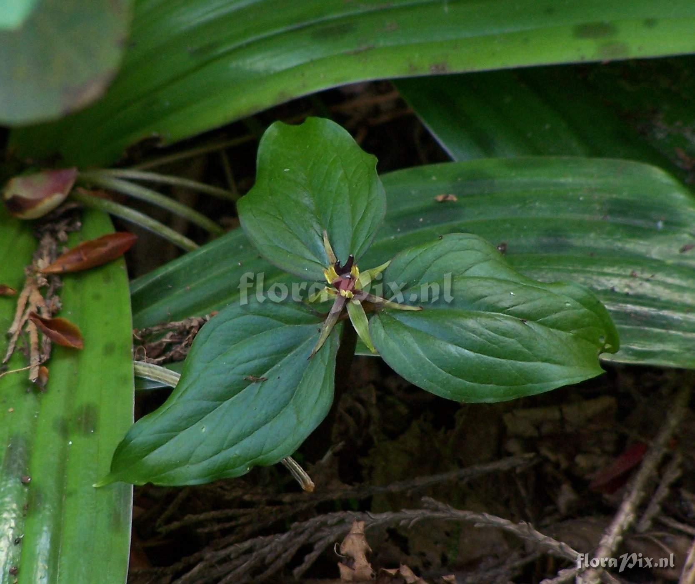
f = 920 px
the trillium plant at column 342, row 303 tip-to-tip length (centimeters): 13
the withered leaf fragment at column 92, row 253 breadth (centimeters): 1
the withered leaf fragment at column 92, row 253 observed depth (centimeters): 33
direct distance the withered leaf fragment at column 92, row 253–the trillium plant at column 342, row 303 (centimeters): 11
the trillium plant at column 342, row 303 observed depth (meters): 0.25
